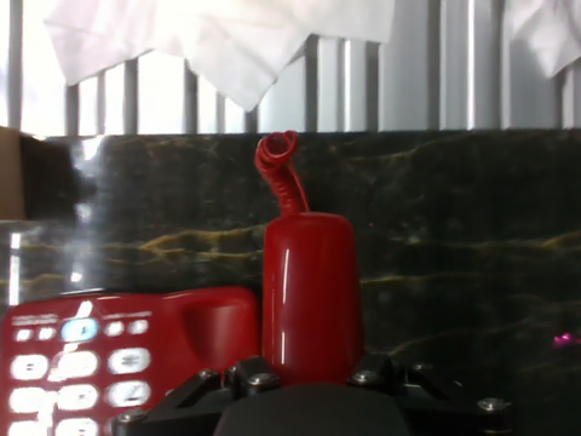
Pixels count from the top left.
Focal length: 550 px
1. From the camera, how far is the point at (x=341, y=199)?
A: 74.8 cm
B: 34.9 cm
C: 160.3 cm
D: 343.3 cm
B
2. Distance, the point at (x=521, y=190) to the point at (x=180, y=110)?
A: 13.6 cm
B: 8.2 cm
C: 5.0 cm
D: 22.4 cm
D
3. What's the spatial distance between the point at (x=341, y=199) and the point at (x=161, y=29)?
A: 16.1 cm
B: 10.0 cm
A
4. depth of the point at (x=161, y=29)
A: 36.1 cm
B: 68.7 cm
A
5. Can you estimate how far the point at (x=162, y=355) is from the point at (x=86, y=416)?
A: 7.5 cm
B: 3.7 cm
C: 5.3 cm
C
